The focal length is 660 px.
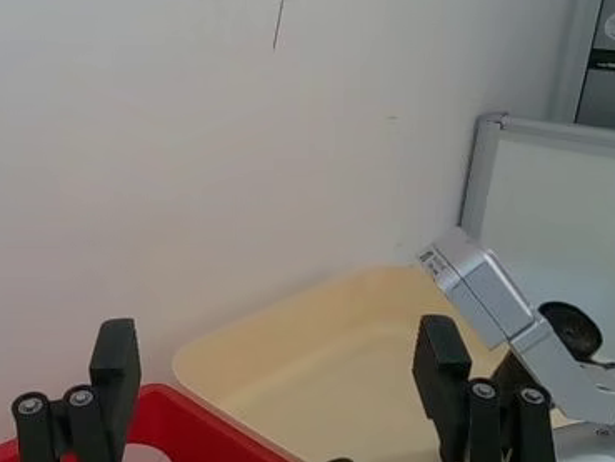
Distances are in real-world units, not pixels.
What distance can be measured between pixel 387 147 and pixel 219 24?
0.310m

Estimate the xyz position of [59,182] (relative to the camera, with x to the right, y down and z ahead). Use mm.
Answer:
(-176, -34, 459)

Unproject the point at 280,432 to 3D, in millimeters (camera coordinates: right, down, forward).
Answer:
(-26, 194, 618)

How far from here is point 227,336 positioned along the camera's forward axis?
0.616 meters

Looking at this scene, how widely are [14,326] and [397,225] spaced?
1.744 ft

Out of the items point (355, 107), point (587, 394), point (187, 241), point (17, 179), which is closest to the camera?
point (587, 394)

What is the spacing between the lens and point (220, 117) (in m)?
0.581

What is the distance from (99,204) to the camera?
49.2 centimetres

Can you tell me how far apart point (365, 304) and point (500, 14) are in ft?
1.502

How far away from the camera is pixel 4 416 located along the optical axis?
0.456m

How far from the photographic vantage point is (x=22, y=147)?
429 millimetres

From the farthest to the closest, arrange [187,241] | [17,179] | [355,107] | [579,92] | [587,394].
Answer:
[579,92] > [355,107] > [187,241] > [17,179] > [587,394]

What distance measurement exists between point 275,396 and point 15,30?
0.412 m

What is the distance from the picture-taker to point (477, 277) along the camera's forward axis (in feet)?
0.855

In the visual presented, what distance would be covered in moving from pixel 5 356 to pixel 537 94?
0.959 metres

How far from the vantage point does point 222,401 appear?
23.34 inches

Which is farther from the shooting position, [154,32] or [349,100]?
[349,100]

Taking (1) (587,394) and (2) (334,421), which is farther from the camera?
(2) (334,421)

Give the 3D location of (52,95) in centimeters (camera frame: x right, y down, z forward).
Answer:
(-17.2, -9.1, 43.9)

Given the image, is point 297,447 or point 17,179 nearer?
point 17,179

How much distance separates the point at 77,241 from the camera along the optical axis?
1.585 ft

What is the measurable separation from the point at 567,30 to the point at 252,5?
2.506 ft

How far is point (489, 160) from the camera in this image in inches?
37.05
